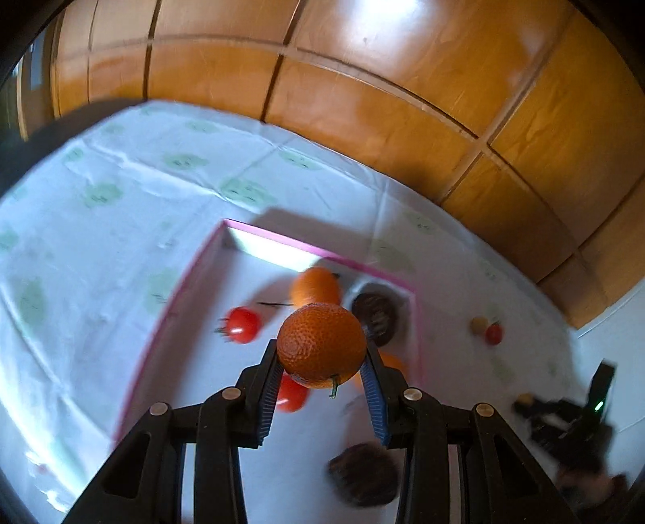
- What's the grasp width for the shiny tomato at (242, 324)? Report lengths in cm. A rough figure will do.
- Approx. 2 centimeters
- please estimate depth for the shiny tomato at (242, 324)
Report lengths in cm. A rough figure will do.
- Approx. 16 centimeters
